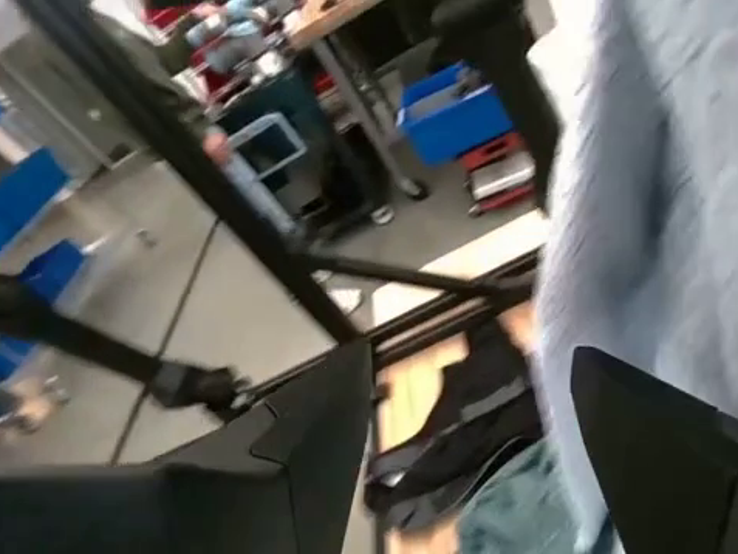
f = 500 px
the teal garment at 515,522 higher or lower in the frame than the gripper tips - Lower
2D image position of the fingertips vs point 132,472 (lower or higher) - Higher
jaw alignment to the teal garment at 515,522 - Right 6.9 cm / down 30.7 cm
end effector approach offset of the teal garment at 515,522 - 24.8 cm
